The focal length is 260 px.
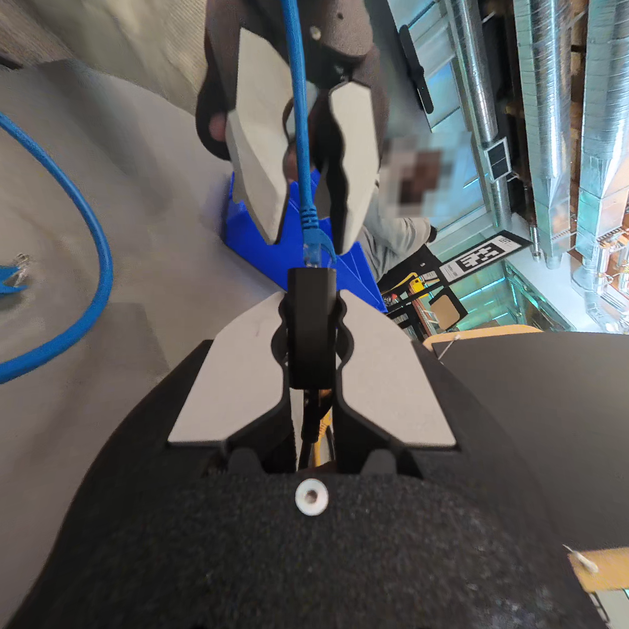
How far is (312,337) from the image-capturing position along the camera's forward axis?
10.9 centimetres

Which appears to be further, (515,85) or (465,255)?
(515,85)

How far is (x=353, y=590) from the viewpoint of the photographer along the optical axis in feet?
0.128

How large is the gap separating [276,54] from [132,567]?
180mm

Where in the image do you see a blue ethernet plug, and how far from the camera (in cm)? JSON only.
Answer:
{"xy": [311, 252], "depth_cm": 11.9}

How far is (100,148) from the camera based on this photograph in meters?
0.242

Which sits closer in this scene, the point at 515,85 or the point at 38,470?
the point at 38,470

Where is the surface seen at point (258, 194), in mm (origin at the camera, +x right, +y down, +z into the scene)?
(-25, -53, 118)

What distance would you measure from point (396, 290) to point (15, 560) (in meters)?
1.580

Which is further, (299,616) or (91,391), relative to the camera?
(91,391)

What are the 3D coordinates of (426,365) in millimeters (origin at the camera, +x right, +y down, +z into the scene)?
(35, 16, 84)

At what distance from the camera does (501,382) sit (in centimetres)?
41.8

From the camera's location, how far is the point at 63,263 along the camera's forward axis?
0.170 metres

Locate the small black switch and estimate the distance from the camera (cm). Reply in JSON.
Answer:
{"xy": [311, 326], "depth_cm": 10.8}

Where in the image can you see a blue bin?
(354, 272)

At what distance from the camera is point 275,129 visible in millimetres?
119

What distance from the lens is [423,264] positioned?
1.476 meters

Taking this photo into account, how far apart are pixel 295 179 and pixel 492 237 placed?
1.246 meters

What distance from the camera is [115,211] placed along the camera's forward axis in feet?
0.728

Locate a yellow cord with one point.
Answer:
(321,428)

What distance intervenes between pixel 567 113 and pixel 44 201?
4518 millimetres
